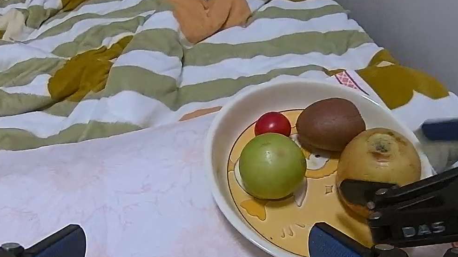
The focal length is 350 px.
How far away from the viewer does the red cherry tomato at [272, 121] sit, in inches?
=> Approximately 11.9 inches.
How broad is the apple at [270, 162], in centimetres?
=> Approximately 5.0 centimetres.
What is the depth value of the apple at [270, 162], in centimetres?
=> Approximately 25.0 centimetres.
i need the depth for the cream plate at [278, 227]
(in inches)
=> Approximately 10.2 inches.
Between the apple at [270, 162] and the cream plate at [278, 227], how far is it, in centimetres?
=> Approximately 5.3 centimetres.
